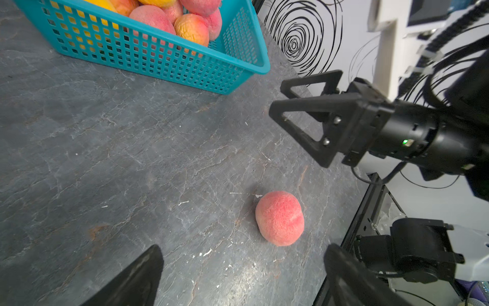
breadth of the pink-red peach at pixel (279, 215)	7 cm
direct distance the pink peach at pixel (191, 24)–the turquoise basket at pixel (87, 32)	16 cm
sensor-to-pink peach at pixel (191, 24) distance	31 cm
